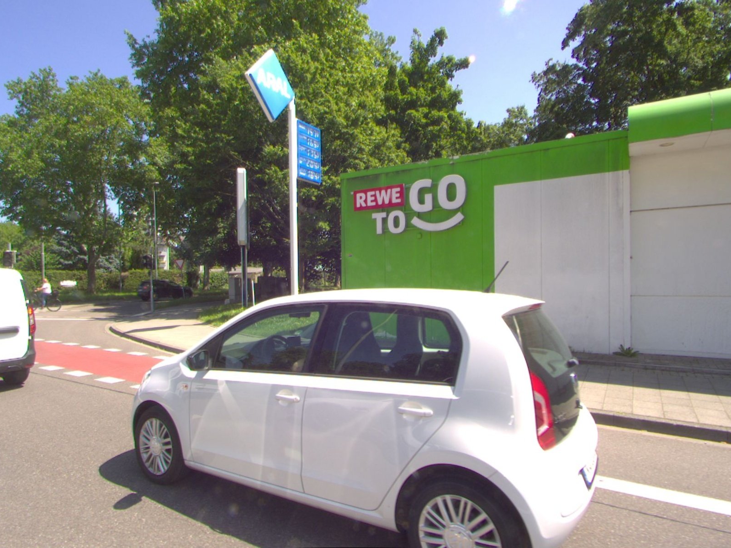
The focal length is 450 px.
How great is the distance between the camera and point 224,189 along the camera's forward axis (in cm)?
2409

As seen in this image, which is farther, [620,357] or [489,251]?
[489,251]

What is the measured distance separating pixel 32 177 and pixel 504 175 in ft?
137

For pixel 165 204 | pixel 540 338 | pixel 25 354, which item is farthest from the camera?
pixel 165 204

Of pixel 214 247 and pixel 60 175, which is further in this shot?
pixel 60 175

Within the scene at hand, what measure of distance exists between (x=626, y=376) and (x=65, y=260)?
62372 mm

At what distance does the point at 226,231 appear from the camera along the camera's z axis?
897 inches

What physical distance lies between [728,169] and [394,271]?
5974 mm

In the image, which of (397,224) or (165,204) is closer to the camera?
(397,224)

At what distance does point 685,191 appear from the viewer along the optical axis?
761 centimetres

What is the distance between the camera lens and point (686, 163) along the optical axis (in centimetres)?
763

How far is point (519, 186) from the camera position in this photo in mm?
8728

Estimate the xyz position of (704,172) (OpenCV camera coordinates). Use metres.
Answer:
(5.48, -1.57, 7.48)

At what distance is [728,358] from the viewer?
733 cm

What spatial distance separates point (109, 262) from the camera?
2279 inches

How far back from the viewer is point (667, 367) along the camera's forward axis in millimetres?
7015

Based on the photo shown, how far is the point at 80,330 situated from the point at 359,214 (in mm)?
10797

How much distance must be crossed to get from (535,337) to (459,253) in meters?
6.87

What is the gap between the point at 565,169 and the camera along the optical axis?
8.32 metres

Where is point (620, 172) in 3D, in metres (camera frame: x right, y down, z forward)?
(4.35, -1.66, 7.86)

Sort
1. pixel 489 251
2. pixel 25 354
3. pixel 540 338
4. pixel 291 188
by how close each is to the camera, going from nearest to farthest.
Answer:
1. pixel 540 338
2. pixel 25 354
3. pixel 489 251
4. pixel 291 188

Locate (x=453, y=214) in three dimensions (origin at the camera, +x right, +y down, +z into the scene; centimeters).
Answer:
(181, -119, 939)

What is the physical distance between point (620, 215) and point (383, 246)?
462cm
